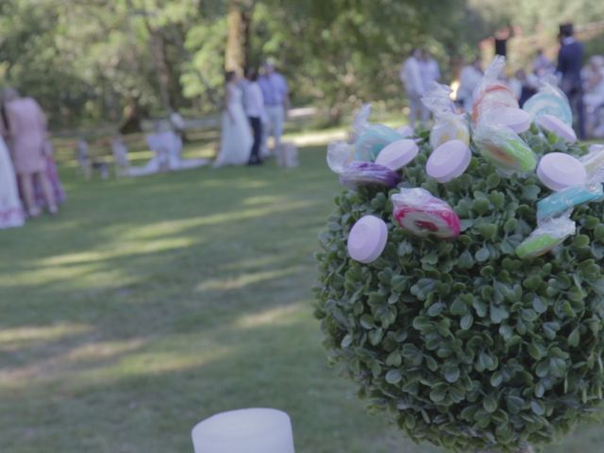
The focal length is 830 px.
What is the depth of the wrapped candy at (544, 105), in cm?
279.9
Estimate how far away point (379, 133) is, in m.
2.641
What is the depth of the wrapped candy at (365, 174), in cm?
246.5
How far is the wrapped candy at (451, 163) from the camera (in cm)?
231.4
